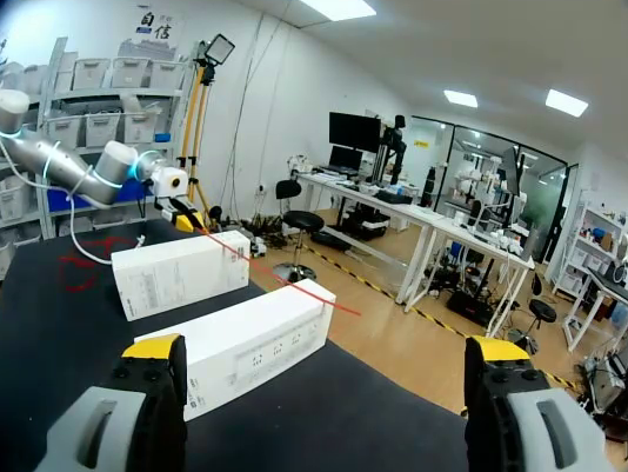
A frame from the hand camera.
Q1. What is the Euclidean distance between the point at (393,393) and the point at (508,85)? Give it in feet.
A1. around 13.0 ft

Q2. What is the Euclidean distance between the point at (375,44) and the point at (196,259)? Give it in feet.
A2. around 11.7 ft

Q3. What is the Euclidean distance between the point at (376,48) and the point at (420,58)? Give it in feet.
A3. around 2.1 ft

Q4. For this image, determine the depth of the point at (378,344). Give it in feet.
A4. around 4.8 ft

